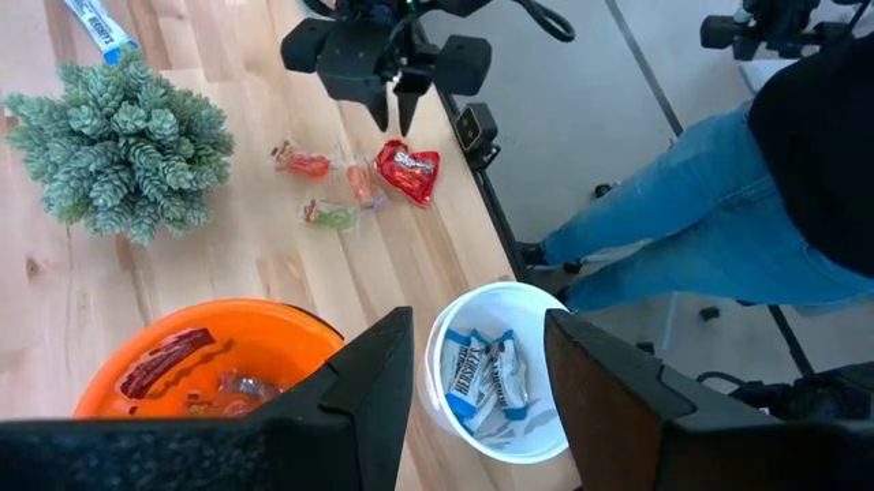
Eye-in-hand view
- Before grasping the orange bucket seen at column 260, row 340, what lateral and vertical alignment move is needed in centimetres? Reply in plain English.
- Correction is 15.0 cm left and 12.6 cm down.
- What's the left-right separation from the fingertips to the red packet seen at column 407, row 169 in centimetres? Reply in plain English.
- Estimate: 5.0 cm left.
- Quick one: depth of the orange bucket seen at column 260, row 340 in centimetres? Reply in plain English.
- The camera is 34.0 cm from the orange bucket seen at column 260, row 340.
- Along the gripper's pointing direction, how far is the fingertip plane from the red packet seen at column 407, row 169 in centimetres? Reply in plain English.
- Around 41.7 cm to go.
